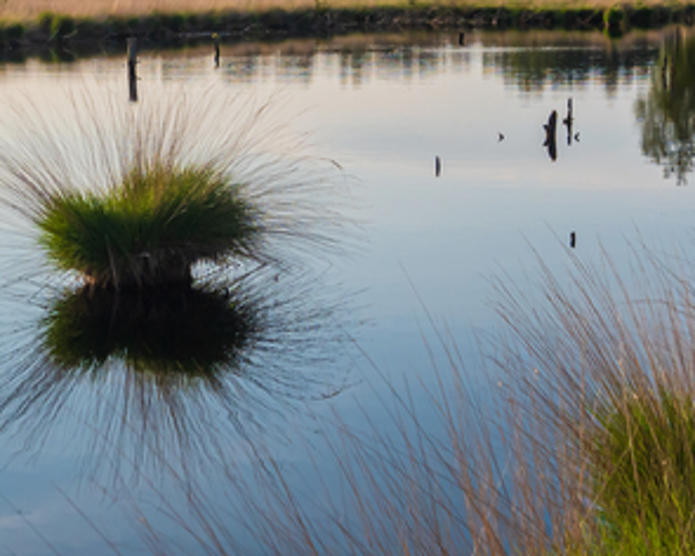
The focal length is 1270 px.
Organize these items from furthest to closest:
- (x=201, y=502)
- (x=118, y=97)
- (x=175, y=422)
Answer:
1. (x=118, y=97)
2. (x=175, y=422)
3. (x=201, y=502)

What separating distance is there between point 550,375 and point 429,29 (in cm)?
5151

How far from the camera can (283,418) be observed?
881 centimetres

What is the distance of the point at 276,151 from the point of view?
17150 mm

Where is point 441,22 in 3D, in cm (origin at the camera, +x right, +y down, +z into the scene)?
(441, -1196, 5873)

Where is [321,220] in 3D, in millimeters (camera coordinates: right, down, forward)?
(-295, -693, 15202)

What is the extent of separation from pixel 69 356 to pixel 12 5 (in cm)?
4034

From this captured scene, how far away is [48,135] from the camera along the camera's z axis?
1486 cm

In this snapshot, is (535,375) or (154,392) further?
(154,392)

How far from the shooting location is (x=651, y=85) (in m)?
29.7

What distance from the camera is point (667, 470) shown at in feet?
12.9

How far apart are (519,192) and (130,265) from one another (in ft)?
22.9

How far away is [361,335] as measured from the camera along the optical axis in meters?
10.7

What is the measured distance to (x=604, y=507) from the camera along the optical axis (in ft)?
15.0

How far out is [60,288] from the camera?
12.4m

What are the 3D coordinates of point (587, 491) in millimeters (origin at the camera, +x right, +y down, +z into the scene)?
(908, 804, 4769)

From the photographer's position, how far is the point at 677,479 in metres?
4.73

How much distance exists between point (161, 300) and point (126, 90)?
14.6 metres

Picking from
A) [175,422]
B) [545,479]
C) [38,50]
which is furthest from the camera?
[38,50]

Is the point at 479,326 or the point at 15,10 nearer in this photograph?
the point at 479,326

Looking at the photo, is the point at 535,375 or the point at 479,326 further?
the point at 479,326

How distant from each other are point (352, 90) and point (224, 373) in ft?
68.4

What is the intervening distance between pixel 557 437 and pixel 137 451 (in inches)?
150
